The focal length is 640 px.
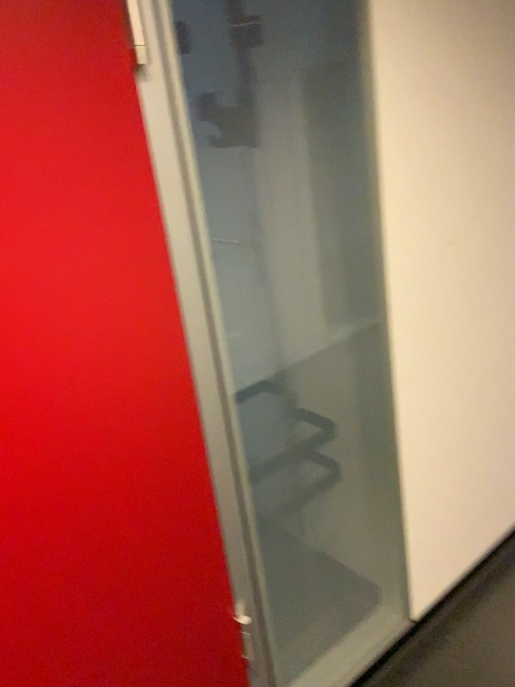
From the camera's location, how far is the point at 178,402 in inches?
42.3

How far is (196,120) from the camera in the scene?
170 centimetres

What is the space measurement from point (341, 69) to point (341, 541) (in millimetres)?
1063

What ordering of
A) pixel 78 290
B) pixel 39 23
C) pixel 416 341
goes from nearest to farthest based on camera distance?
pixel 39 23
pixel 78 290
pixel 416 341

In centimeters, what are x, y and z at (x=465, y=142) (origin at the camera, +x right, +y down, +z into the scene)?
(50, -48, 153)

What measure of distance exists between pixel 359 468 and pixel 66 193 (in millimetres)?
1022

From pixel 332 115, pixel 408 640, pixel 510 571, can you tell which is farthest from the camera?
pixel 510 571

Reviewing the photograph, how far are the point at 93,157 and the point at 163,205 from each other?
13cm

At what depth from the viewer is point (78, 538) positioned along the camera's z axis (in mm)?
1014

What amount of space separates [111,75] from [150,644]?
958 millimetres

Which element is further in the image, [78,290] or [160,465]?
[160,465]

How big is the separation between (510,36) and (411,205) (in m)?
0.55

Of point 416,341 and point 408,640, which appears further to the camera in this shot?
point 408,640

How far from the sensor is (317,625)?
4.98 feet

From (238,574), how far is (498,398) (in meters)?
1.01

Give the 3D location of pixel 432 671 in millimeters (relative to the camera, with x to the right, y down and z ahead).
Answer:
(445, 834, 1669)

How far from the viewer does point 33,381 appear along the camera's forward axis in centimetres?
91

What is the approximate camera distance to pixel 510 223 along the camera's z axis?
176 cm

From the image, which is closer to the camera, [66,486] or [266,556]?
[66,486]

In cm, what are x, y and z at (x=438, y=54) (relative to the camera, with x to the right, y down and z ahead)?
(40, -64, 139)

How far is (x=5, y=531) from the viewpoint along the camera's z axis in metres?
0.93

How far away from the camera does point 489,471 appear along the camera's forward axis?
6.43 ft

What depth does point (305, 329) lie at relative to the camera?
1.70 meters
